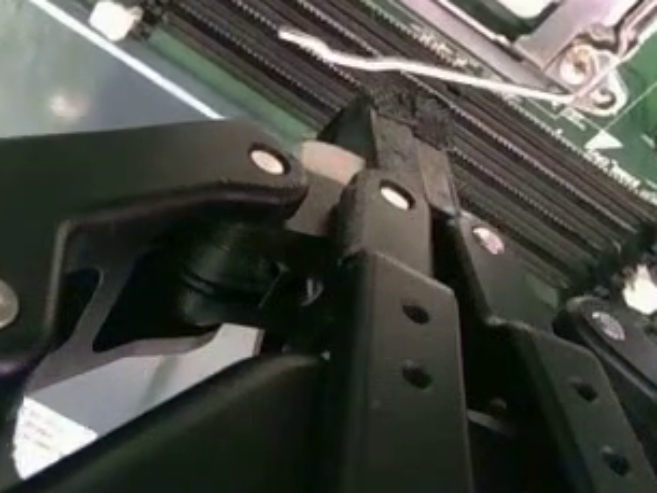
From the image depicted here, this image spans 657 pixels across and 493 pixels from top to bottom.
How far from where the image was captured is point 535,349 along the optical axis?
0.098 m

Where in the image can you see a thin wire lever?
(356, 61)

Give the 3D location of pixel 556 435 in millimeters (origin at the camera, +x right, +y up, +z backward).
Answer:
(23, -19, -86)

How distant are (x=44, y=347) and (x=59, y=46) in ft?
0.511

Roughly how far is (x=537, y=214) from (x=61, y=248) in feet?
0.544

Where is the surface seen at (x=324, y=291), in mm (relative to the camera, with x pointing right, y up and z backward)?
(-1, -5, -103)

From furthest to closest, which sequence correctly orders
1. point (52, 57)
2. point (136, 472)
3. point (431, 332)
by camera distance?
point (52, 57), point (431, 332), point (136, 472)

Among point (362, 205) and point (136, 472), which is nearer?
point (136, 472)

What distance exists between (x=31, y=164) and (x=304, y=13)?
128 millimetres

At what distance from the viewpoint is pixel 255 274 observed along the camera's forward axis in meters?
0.110

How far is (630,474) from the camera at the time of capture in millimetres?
84

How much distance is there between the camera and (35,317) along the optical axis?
0.072 metres

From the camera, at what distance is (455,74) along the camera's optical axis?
0.204 meters

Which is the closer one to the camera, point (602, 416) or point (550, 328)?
point (602, 416)

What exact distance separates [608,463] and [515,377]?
0.58 inches

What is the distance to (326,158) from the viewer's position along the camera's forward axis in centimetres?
13.0

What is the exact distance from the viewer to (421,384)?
84 millimetres

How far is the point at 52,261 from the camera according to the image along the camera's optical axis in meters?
0.077
